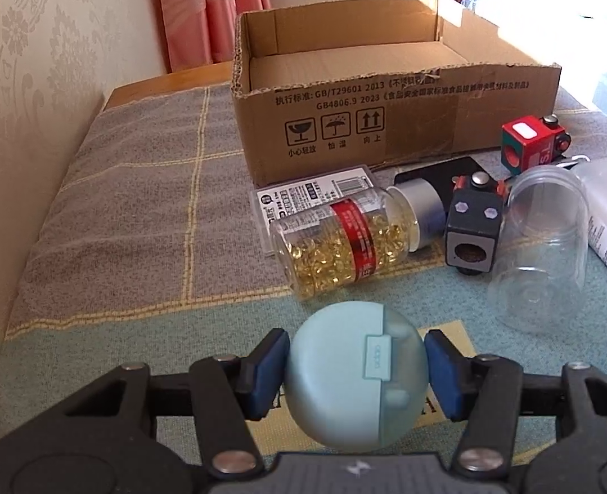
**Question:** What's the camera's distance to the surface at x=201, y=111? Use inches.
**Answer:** 15.8 inches.

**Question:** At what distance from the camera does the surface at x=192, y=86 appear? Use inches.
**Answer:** 18.1 inches.

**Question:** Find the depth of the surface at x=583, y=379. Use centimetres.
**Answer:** 7.5 centimetres.

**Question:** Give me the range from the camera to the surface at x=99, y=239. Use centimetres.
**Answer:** 27.6 centimetres.

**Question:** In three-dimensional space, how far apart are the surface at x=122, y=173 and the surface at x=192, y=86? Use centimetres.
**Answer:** 18.2 centimetres.

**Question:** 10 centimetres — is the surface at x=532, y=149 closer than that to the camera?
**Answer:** No.

